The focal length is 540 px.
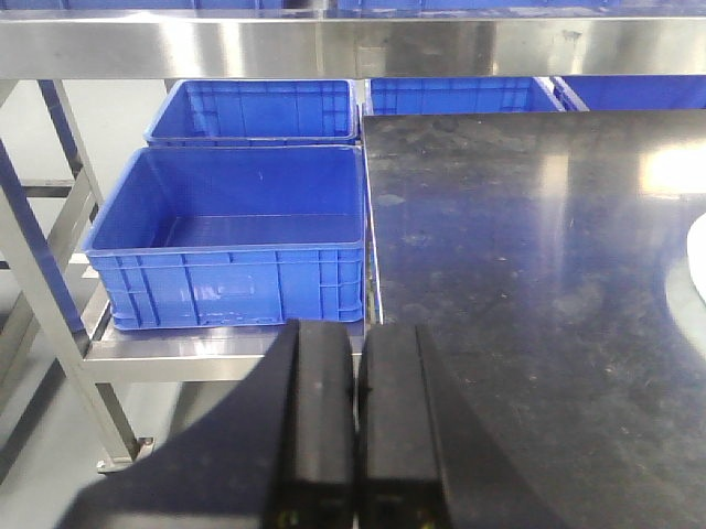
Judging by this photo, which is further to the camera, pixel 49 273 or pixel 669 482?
pixel 49 273

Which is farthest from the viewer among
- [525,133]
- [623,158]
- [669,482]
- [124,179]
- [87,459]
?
[87,459]

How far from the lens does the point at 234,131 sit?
1402mm

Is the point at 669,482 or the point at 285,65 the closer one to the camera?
the point at 669,482

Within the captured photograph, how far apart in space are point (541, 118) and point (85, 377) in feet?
2.511

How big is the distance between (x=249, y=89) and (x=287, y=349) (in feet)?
4.301

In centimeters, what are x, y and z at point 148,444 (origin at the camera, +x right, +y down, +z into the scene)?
(-37.5, 40.4, 108.0)

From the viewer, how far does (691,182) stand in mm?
480

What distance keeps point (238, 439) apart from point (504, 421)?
256 millimetres

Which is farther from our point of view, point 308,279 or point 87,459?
point 87,459

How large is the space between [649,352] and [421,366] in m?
0.297

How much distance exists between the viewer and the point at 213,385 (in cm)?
126.3

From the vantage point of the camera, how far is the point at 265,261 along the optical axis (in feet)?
2.699

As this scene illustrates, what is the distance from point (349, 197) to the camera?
1129 mm

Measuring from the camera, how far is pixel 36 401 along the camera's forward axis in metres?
1.254

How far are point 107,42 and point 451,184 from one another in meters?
0.360

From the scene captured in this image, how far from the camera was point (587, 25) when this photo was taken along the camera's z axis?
0.537 metres

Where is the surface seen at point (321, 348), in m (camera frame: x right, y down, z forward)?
(-0.004, 0.022, 0.108)

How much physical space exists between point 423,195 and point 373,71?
0.531 ft

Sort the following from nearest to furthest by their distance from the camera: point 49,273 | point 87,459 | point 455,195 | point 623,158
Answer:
point 455,195 < point 623,158 < point 49,273 < point 87,459

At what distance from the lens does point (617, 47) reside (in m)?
0.551

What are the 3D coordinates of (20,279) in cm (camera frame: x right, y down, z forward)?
(-42.8, 5.4, 74.0)

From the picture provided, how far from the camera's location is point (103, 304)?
93.3 centimetres
